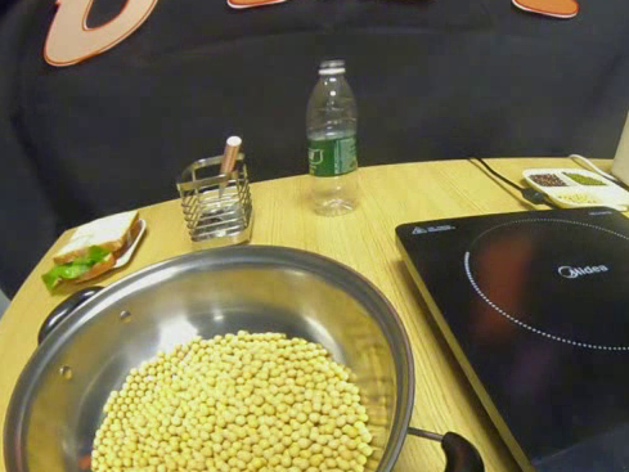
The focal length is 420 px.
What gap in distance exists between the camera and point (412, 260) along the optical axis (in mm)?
323

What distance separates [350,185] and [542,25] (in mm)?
533

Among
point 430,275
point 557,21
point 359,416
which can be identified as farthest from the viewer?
point 557,21

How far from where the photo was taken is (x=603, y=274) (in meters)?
0.270

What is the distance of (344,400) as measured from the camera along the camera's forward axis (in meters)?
0.252

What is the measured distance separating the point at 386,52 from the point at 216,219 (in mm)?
439

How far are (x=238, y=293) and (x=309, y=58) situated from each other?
1.712ft

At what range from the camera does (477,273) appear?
295mm

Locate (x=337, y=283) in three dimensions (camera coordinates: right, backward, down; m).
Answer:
(0.016, -0.286, 0.037)

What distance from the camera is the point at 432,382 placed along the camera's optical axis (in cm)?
26.3

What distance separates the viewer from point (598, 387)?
175mm

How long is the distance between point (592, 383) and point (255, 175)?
701 mm

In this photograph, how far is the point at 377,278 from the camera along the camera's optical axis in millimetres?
391

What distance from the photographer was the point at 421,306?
340mm

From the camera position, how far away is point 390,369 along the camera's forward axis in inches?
8.54

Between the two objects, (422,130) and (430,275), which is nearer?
(430,275)

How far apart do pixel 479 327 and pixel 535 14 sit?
72.3 centimetres

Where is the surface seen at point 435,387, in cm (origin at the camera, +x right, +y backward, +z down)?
(8.0, -25.8, 11.9)

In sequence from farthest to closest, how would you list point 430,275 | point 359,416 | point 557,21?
point 557,21 → point 430,275 → point 359,416

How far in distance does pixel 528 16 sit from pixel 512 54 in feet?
0.328

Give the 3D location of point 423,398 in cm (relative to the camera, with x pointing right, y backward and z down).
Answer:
(7.0, -25.3, 12.5)

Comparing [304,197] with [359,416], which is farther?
[304,197]
